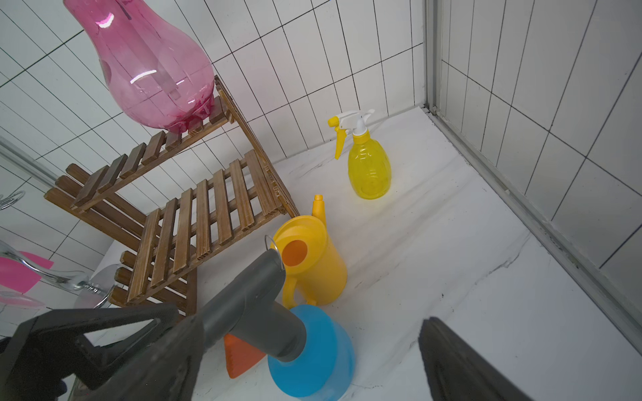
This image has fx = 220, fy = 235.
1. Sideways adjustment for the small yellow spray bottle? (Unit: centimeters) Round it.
Roughly 11 centimeters right.
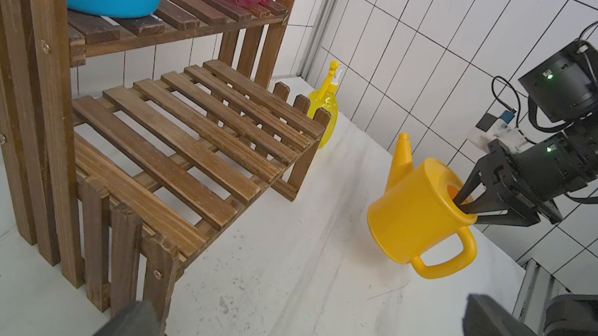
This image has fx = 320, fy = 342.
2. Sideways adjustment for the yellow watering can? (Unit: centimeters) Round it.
Roughly 15 centimeters right.
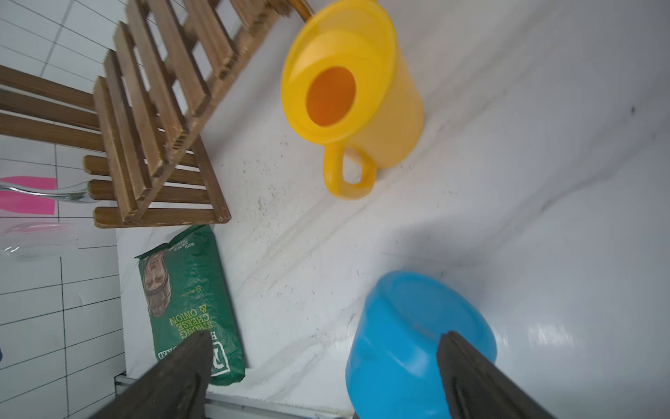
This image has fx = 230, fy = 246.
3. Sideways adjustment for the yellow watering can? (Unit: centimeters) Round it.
Roughly 2 centimeters right.
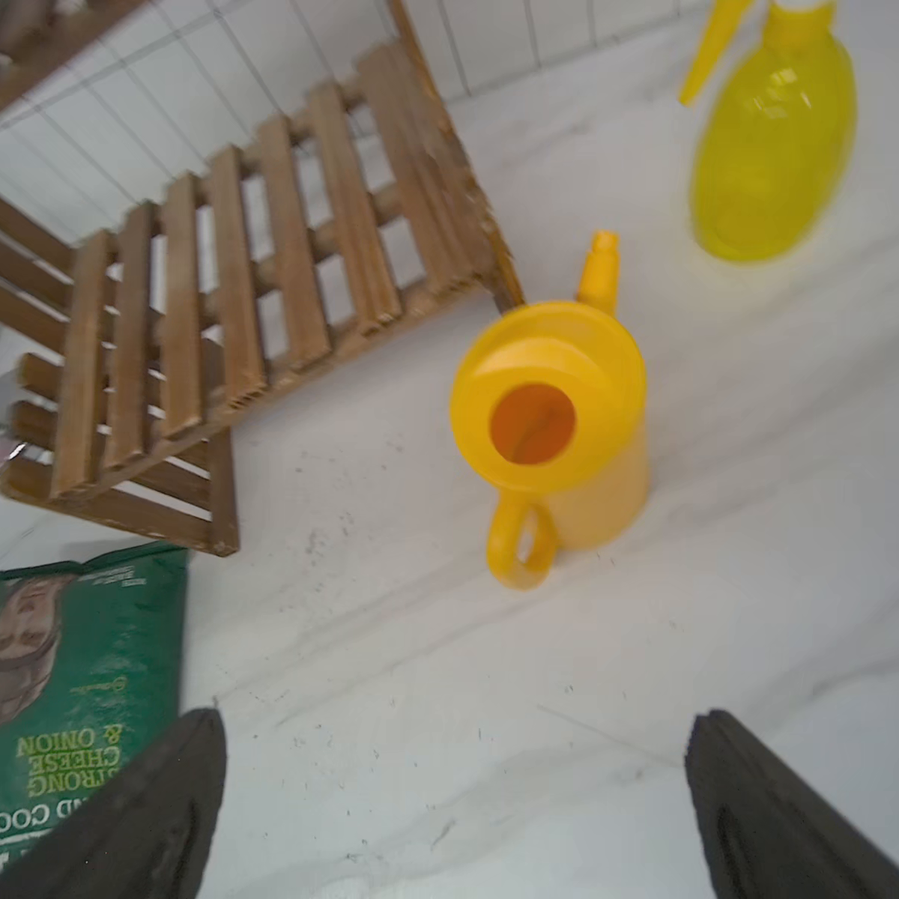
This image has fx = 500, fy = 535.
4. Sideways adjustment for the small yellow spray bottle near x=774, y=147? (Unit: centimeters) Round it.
Roughly 18 centimeters right.
